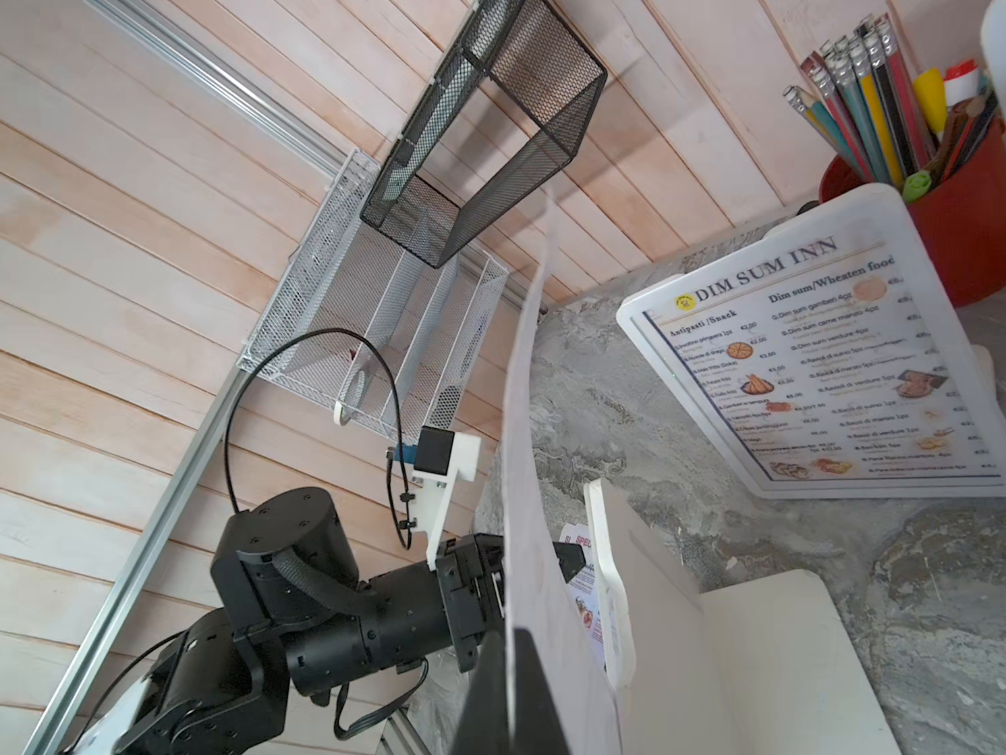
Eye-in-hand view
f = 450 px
* **distance camera to the Dim Sum Inn menu at (x=803, y=344):** 0.28 meters
* **width of the Dim Sum Inn menu at (x=803, y=344):** 0.17 meters
* **depth reading for the red pencil cup:** 0.30 meters
